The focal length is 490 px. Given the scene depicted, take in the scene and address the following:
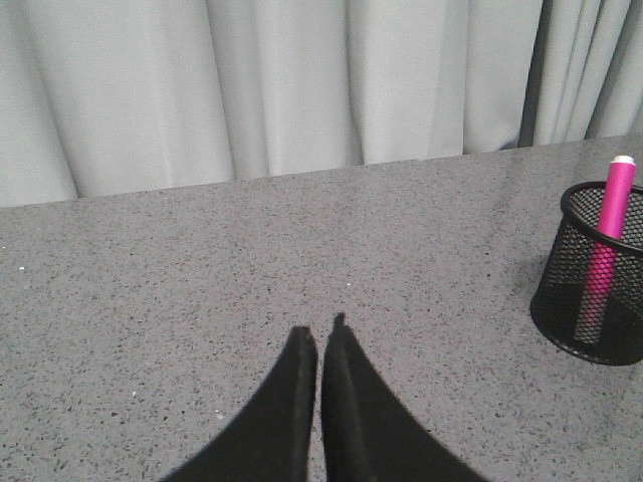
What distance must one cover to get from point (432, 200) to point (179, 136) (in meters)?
0.267

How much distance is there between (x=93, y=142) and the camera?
1.682ft

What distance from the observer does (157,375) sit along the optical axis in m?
0.326

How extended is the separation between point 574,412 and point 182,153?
0.404m

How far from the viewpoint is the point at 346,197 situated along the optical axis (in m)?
0.523

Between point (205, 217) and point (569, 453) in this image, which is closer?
point (569, 453)

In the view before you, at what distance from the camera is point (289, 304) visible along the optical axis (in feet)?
1.262

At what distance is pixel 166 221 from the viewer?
47.6 centimetres

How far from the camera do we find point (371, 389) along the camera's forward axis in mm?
84

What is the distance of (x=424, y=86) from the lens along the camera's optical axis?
1.786 feet

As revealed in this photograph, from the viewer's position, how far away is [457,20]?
51.7 cm

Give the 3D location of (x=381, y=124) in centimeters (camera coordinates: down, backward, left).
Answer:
(-11.1, -56.7, -6.8)

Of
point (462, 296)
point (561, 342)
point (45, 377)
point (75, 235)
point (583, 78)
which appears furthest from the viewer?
point (583, 78)

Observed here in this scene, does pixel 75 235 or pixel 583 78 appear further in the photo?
pixel 583 78

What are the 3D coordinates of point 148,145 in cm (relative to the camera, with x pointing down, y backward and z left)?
(-7.7, -50.7, 17.7)

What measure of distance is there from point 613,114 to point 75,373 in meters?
0.704

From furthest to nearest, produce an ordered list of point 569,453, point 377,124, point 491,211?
1. point 377,124
2. point 491,211
3. point 569,453

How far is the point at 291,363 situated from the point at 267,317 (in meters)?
0.286

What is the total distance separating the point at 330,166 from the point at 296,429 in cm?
52.1

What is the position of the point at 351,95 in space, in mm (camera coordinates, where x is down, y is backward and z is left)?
(-143, -564, -33)

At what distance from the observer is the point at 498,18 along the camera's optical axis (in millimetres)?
565

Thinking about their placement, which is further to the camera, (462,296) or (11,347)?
(462,296)

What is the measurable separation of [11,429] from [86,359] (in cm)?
5.7
